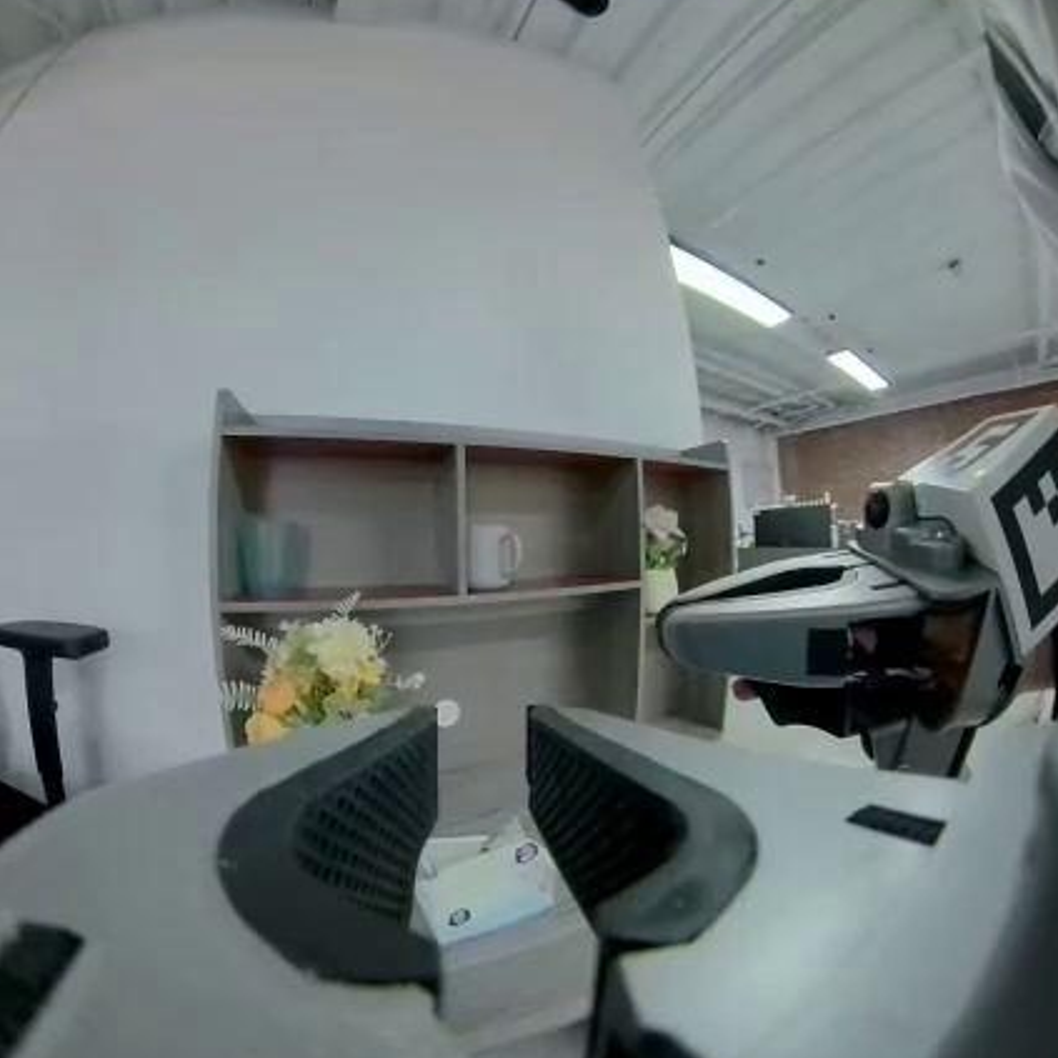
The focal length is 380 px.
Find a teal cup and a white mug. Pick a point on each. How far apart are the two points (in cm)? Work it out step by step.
Teal cup: at (268, 554), depth: about 46.8 cm
White mug: at (496, 549), depth: about 53.2 cm
Difference across the image: about 30.6 cm
Depth difference = 53.2 - 46.8 = 6.4 cm
Distance = sqrt(difference across the image^2 + depth difference^2) = sqrt(30.6^2 + 6.4^2) = 31.3 cm
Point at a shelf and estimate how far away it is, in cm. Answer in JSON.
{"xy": [453, 601], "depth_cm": 48.8}
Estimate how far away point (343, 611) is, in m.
0.428
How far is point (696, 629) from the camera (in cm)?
14.1
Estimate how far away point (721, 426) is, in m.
4.356
